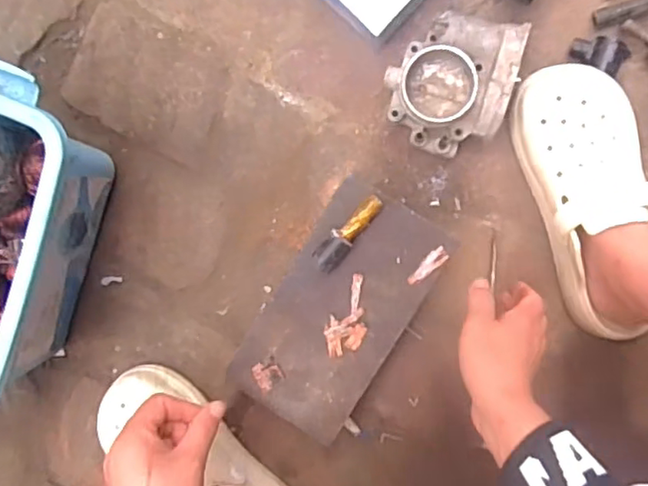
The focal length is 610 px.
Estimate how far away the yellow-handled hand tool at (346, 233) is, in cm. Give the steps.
Edges: (375, 195), (318, 269)
Physical size across the view ≈ 8.2 cm
Apparent size = √((375 − 318)² + (269 − 195)²) = 93 px
Depth = focal length × physical size ÷ apparent size = 610 × 8.2 ÷ 93 = 53.8 cm
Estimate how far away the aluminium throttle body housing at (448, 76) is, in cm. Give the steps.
Edges: (383, 80), (520, 80)
Physical size across the view ≈ 12.7 cm
Apparent size = 520 − 383 = 137 px
Depth = focal length × physical size ÷ apparent size = 610 × 12.7 ÷ 137 = 56.5 cm
